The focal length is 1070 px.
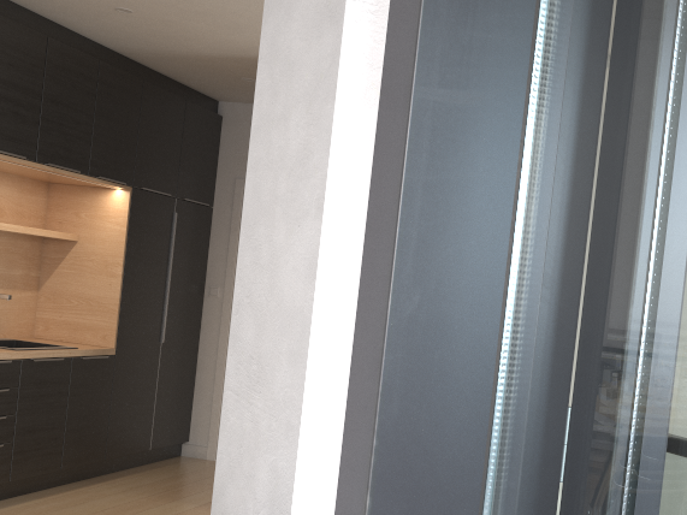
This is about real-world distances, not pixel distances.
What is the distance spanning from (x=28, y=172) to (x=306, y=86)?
586cm

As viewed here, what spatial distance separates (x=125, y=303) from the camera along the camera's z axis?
711cm

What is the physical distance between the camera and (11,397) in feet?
19.8

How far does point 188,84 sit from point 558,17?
22.8ft

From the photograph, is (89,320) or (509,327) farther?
(89,320)

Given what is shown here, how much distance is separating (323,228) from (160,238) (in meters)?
6.63

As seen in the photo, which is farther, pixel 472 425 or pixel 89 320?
pixel 89 320

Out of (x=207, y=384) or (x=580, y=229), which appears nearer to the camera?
(x=580, y=229)

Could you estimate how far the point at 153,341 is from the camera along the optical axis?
7505 millimetres

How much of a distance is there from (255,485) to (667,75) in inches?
21.2

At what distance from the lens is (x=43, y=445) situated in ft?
20.9

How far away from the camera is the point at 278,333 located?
1.02 m

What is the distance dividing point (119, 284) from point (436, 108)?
629cm

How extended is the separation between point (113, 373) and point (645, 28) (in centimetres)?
649

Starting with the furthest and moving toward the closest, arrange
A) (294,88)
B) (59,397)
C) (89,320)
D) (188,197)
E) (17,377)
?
1. (188,197)
2. (89,320)
3. (59,397)
4. (17,377)
5. (294,88)

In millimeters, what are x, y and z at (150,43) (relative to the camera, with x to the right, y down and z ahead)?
(-1120, -1246, 6490)

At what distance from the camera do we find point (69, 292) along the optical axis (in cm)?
715

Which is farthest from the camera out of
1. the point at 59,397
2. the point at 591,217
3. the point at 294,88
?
the point at 59,397

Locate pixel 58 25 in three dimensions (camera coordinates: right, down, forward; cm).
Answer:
(-159, -129, 627)

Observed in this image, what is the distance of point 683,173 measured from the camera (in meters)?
0.80

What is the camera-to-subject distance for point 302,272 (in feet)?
3.25

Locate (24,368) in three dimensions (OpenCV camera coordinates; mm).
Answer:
(-1781, 630, 6129)

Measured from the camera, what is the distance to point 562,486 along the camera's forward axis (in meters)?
0.88
